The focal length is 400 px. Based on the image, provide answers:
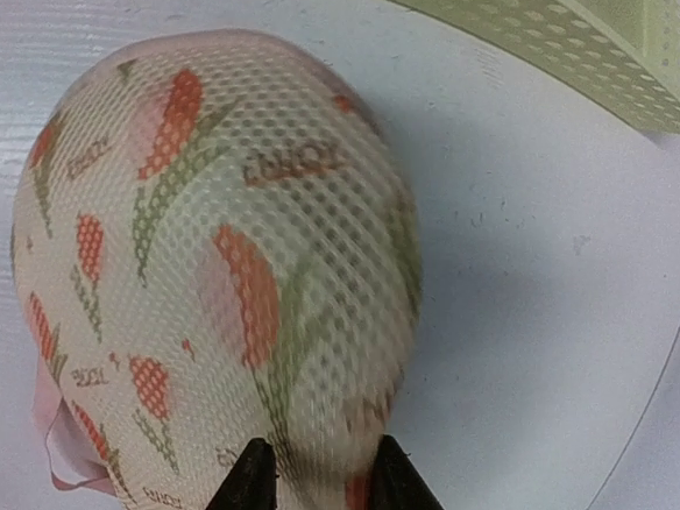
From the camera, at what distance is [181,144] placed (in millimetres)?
93

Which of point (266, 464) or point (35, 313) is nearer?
point (266, 464)

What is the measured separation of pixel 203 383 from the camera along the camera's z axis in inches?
4.00

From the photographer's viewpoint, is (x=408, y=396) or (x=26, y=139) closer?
(x=26, y=139)

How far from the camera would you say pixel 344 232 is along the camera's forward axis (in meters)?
0.088

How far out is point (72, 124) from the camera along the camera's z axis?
0.103m

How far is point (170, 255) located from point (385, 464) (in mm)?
73

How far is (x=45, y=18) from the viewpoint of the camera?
0.414 feet

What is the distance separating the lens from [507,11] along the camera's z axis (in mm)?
142

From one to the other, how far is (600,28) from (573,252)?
0.555 feet

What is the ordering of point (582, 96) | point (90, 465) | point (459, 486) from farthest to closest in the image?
point (459, 486) → point (582, 96) → point (90, 465)

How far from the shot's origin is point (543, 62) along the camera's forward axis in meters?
0.190

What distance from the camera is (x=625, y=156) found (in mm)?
252

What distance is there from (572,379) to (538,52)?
26.1 centimetres

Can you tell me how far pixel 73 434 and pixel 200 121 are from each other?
0.198 metres

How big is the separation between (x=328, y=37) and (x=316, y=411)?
0.533 feet

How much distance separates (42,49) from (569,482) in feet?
1.923

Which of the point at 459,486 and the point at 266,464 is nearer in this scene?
the point at 266,464

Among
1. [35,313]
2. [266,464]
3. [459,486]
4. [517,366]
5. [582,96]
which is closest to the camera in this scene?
[266,464]

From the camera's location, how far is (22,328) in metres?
0.160

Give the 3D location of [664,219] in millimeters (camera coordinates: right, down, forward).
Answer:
(305, -33, 290)

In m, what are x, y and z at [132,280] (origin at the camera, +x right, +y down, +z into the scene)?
(-0.059, 0.007, 0.103)

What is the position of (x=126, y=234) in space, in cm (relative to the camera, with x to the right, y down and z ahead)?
(-5.9, -0.6, 10.0)
